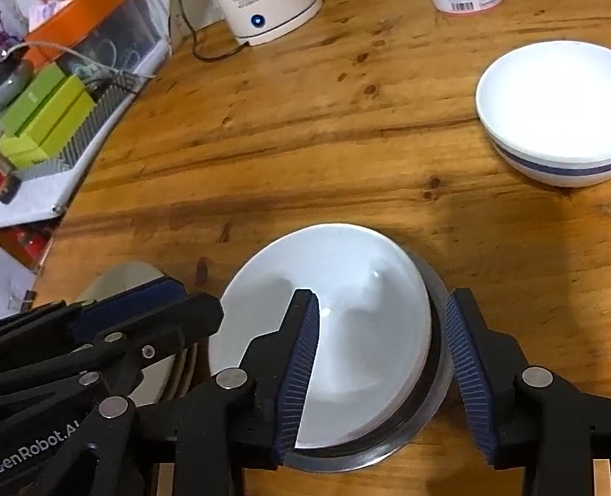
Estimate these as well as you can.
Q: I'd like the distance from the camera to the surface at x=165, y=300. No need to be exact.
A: 7in or so.
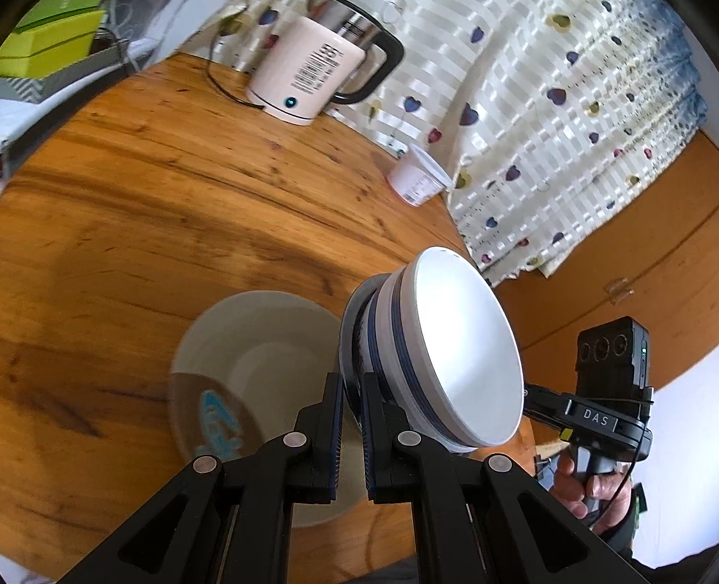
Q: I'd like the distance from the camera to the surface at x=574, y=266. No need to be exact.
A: 37in or so.
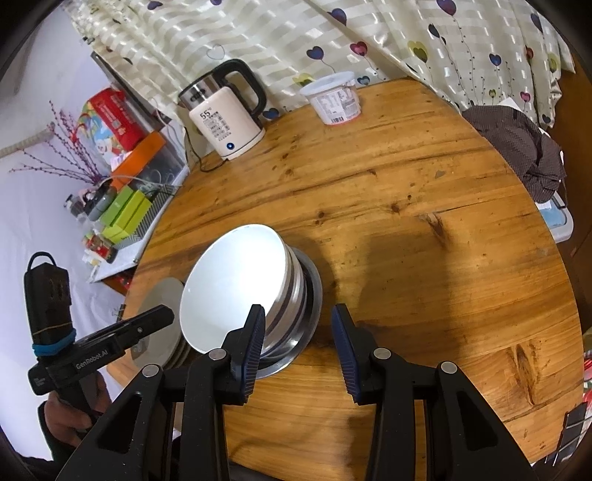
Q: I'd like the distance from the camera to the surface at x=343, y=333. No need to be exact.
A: 4in or so.
